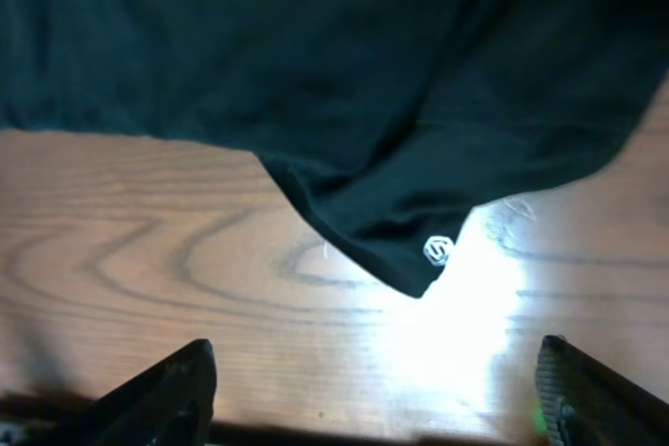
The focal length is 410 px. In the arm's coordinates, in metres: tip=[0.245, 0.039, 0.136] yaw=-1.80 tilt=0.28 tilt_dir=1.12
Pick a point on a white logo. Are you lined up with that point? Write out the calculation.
White logo: at (439, 247)
Where the gripper would land: (443, 200)
Gap right in the image ≈ 0.000 m
Gap up in the image ≈ -0.029 m
Image right, in the arm's axes = (cos(yaw), sin(yaw)) = (cos(-1.80), sin(-1.80)) = (-0.227, -0.974)
Image up, in the arm's axes = (-sin(yaw), cos(yaw)) = (0.974, -0.227)
Move = gap right × image right + gap up × image up = 0.000 × (-0.227, -0.974) + (-0.029) × (0.974, -0.227) = (-0.028, 0.007) m
New position = tip + move = (0.245, 0.039) + (-0.028, 0.007) = (0.217, 0.046) m
Length of the move = √((-0.028)² + 0.007²) = 0.029 m
Lined up (within 0.02 m)? 0.029 ≥ 0.02, so no
